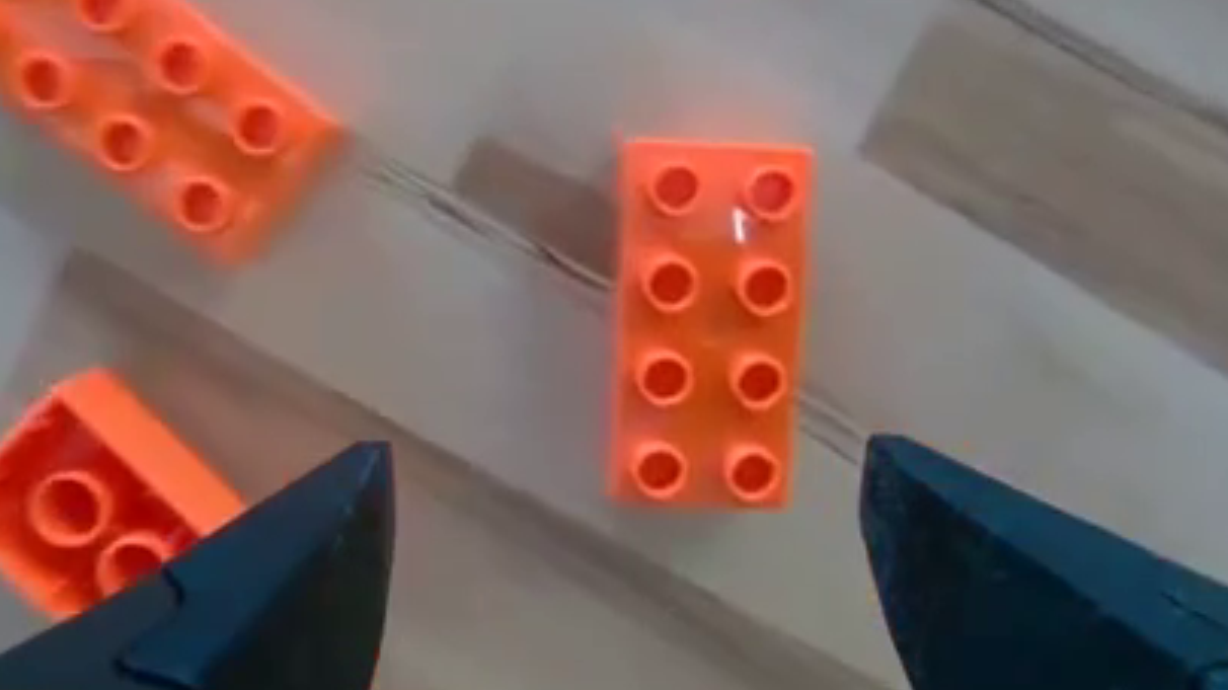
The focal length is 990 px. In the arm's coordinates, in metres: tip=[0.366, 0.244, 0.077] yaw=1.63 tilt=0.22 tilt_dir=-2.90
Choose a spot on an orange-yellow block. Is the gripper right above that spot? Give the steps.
Orange-yellow block: at (89, 500)
Spot straight below the gripper: (619, 368)
Gap right in the picture ≈ -0.091 m
Gap up in the picture ≈ -0.023 m
Picture right, in the arm's axes = (cos(yaw), sin(yaw)) = (cos(1.63), sin(1.63)) = (-0.059, 0.998)
Picture up, in the arm's axes = (-sin(yaw), cos(yaw)) = (-0.998, -0.059)
Move = gap right × picture right + gap up × picture up = -0.091 × (-0.059, 0.998) + (-0.023) × (-0.998, -0.059) = (0.028, -0.089) m
Target = tip + move = (0.366, 0.244) + (0.028, -0.089) = (0.394, 0.155) m
Distance to move = √(0.028² + (-0.089)²) = 0.093 m
Lined up (within 0.02 m)? 0.093 ≥ 0.02, so no
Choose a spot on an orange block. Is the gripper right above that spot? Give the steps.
Orange block: at (56, 19)
Spot straight below the gripper: (619, 368)
Gap right in the picture ≈ -0.092 m
Gap up in the picture ≈ 0.058 m
Picture right, in the arm's axes = (cos(yaw), sin(yaw)) = (cos(1.63), sin(1.63)) = (-0.059, 0.998)
Picture up, in the arm's axes = (-sin(yaw), cos(yaw)) = (-0.998, -0.059)
Move = gap right × picture right + gap up × picture up = -0.092 × (-0.059, 0.998) + 0.058 × (-0.998, -0.059) = (-0.052, -0.095) m
Target = tip + move = (0.366, 0.244) + (-0.052, -0.095) = (0.314, 0.149) m
Distance to move = √((-0.052)² + (-0.095)²) = 0.108 m
Lined up (within 0.02 m)? 0.108 ≥ 0.02, so no
